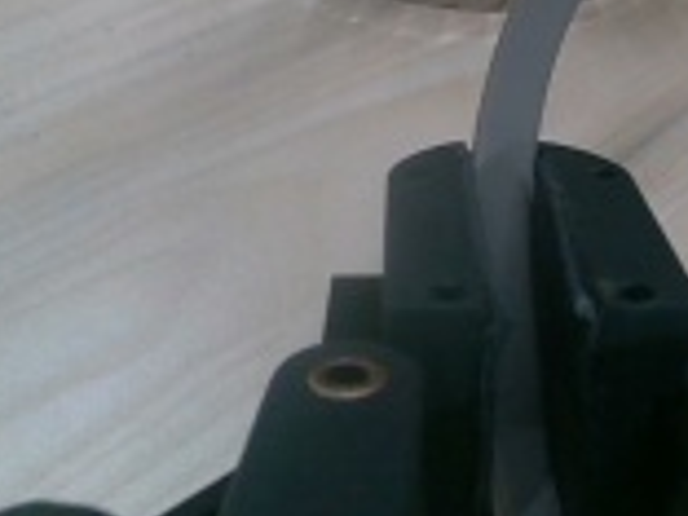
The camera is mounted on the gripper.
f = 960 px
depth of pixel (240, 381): 7.3 in
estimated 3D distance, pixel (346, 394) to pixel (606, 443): 0.9 in
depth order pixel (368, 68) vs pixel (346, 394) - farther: pixel (368, 68)
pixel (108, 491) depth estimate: 6.9 in
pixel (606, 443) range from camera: 3.1 in
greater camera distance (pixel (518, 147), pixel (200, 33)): pixel (200, 33)
